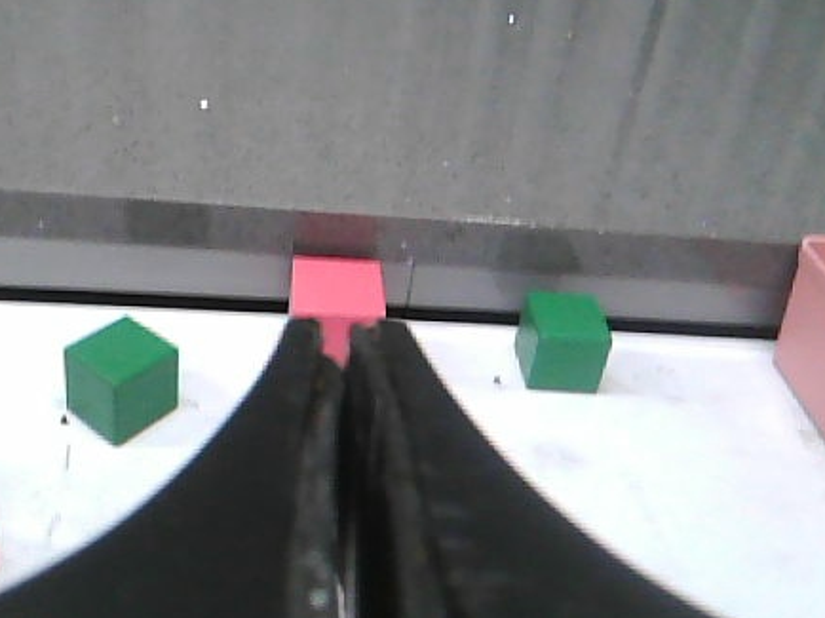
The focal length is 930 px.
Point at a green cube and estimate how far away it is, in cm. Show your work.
Pixel: (120, 369)
Opposite edges: (73, 410), (171, 344)
Apparent span = sqrt((171 - 73)**2 + (410 - 344)**2) = 118 px
Real span ~ 6.9 cm
Depth = focal length * real span / apparent span = 930 * 6.9 / 118 = 54.4 cm
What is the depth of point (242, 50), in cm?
84.7
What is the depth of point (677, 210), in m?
0.67
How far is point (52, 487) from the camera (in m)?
0.51
